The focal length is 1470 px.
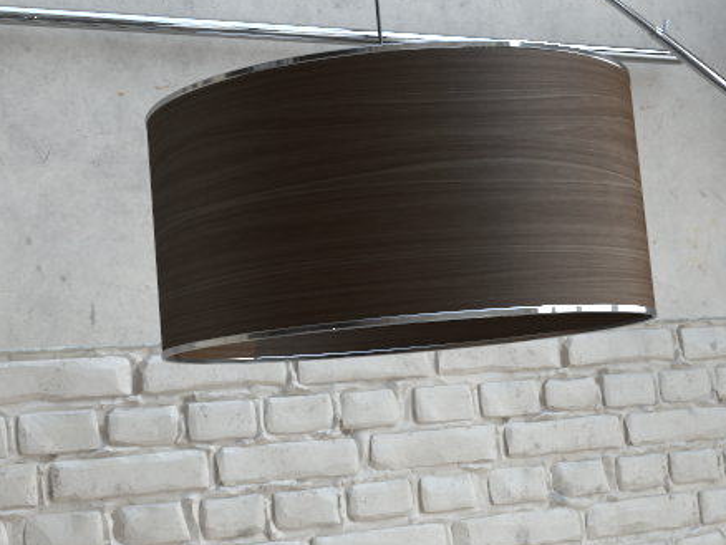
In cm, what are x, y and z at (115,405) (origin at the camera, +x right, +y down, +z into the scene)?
(-38, 20, 224)

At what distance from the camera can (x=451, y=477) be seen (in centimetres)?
252

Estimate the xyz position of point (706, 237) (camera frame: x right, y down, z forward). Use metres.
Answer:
(0.67, -0.07, 2.87)

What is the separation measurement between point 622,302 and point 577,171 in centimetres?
14

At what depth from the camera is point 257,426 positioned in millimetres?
2350

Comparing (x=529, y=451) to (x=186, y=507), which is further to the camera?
(x=529, y=451)

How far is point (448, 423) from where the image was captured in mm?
2530

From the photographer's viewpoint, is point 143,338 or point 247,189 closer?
point 247,189

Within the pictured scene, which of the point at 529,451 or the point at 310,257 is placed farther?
the point at 529,451

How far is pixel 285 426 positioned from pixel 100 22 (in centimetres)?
71

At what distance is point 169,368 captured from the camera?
2.29 m

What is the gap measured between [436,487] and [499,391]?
8.4 inches

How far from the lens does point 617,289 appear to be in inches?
58.7

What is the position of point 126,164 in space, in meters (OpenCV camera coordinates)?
(-0.37, -0.17, 2.30)

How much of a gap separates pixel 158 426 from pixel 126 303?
0.20m

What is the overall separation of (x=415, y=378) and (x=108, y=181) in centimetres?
63

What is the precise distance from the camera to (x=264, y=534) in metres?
2.34

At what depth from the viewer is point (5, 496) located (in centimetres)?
214

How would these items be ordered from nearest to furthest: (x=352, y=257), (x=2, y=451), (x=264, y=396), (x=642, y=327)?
(x=352, y=257) < (x=2, y=451) < (x=264, y=396) < (x=642, y=327)

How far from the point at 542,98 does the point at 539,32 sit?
132cm

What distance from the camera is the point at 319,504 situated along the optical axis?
2.38 m

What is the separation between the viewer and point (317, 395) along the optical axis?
7.91 feet

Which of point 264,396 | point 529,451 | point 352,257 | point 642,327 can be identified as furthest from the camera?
point 642,327
